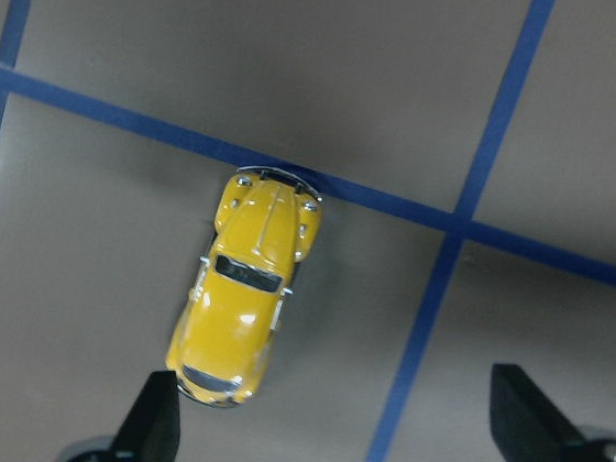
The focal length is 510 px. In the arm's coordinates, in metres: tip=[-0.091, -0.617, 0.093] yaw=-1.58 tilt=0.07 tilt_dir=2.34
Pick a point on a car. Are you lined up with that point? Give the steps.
Car: pixel (268, 213)
Going straight down, the gripper lands at: (324, 285)
Error right in the image: about -0.024 m
Error up in the image: about 0.043 m
Image right, in the arm's axes = (cos(yaw), sin(yaw)) = (cos(-1.58), sin(-1.58)) = (-0.009, -1.000)
Image up, in the arm's axes = (-sin(yaw), cos(yaw)) = (1.000, -0.009)
Move = error right * image right + error up * image up = -0.024 * (-0.009, -1.000) + 0.043 * (1.000, -0.009) = (0.043, 0.024) m
Target = tip + move = (-0.091, -0.617) + (0.043, 0.024) = (-0.048, -0.593) m
Distance to move = sqrt(0.043^2 + 0.024^2) = 0.049 m
Lined up (within 0.02 m)? 0.049 >= 0.02, so no
